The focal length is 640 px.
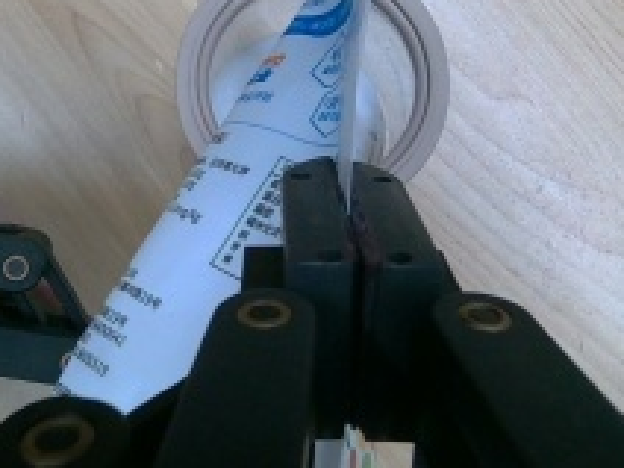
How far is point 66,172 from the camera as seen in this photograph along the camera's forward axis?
0.26 m

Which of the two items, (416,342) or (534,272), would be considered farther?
(534,272)

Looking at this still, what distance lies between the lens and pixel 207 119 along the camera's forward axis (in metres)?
0.18

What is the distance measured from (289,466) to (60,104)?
247 millimetres

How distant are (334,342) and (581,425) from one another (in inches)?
1.28

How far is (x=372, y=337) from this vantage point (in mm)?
83

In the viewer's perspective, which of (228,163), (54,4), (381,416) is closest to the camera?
(381,416)

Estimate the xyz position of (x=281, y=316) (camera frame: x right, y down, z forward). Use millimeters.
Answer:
(-4, 9, 75)

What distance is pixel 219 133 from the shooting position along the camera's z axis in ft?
0.45

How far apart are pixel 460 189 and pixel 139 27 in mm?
154

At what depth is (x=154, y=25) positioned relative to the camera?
266mm

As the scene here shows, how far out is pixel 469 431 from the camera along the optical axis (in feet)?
0.22

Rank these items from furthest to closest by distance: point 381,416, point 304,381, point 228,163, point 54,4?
point 54,4 → point 228,163 → point 381,416 → point 304,381

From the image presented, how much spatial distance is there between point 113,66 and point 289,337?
227 millimetres

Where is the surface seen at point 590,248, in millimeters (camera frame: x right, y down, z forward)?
(119, 6, 282)

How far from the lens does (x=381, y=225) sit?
0.09m

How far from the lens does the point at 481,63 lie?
277 millimetres

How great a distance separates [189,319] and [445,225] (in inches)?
7.39

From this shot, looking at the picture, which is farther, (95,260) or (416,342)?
(95,260)

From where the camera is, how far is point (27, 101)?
0.862 ft

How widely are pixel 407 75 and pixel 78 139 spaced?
0.15 m

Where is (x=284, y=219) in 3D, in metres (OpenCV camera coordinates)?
(-0.004, -0.002, 0.093)
